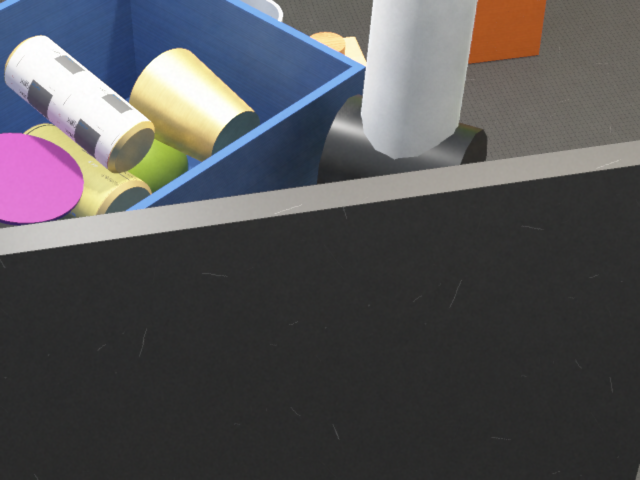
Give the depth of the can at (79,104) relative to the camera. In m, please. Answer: The camera is 1.18 m from the can at (79,104).
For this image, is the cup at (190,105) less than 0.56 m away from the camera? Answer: no
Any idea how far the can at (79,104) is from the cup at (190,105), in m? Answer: Estimated: 0.10 m.
